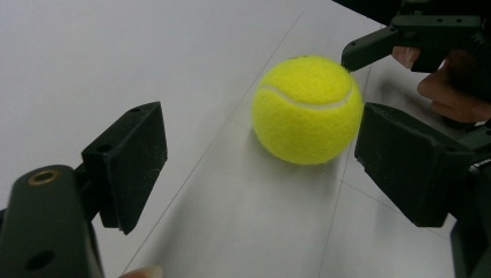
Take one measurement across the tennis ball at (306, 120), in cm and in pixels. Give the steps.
True size ≈ 6.1 cm
Opposite edges: (306, 56), (306, 163)
Size in the image = 163 - 56 = 107 px
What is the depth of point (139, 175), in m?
0.083
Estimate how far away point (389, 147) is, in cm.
8.5
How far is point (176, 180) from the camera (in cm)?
14.9
